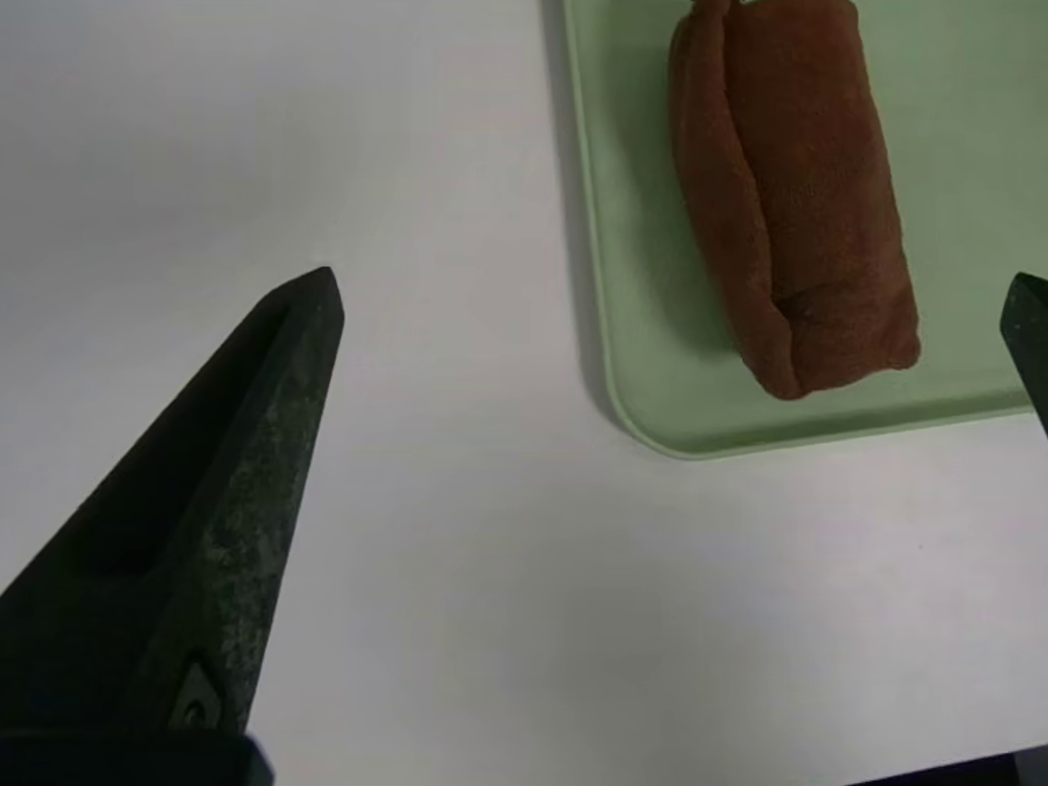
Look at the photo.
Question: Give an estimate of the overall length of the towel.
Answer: 12.6 cm.

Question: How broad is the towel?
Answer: 6.7 cm.

